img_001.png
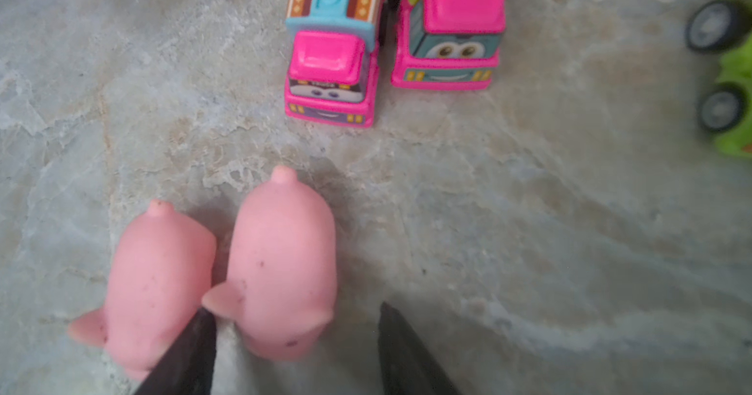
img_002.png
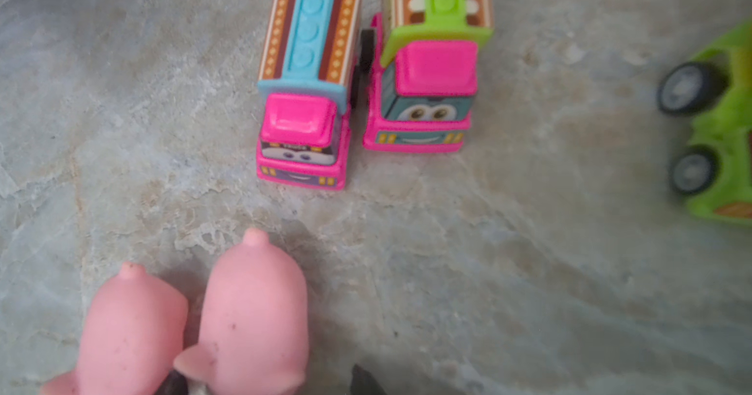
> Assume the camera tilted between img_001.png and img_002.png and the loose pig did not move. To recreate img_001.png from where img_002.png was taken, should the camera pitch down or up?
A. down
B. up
A.
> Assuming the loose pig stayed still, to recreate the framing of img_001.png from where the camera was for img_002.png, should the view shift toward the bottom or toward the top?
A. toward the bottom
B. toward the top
A.
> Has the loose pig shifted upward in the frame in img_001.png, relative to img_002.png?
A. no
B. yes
B.
